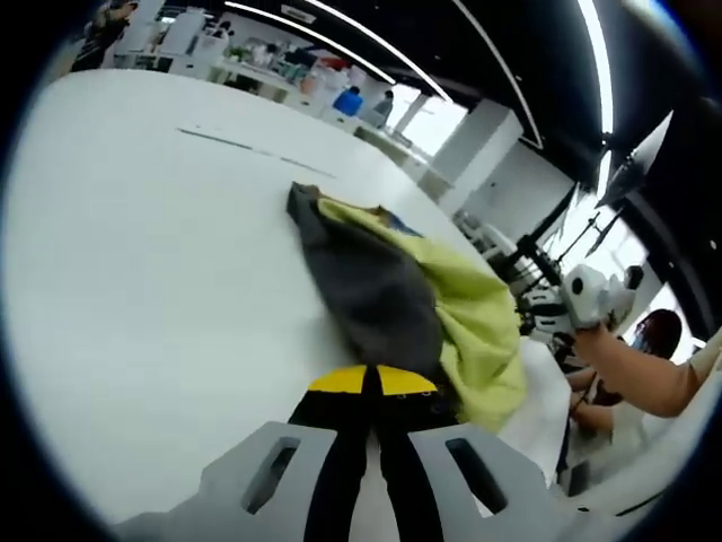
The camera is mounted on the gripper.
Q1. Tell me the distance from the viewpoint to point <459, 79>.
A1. Close to 11.2 ft.

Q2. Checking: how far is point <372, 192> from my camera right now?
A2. I'd say 1.5 ft.

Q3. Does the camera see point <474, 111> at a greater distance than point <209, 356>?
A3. yep

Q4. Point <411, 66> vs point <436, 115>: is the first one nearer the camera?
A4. yep

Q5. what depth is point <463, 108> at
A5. Depth: 13.7 ft.

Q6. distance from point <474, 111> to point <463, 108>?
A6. It's about 3.1 ft.

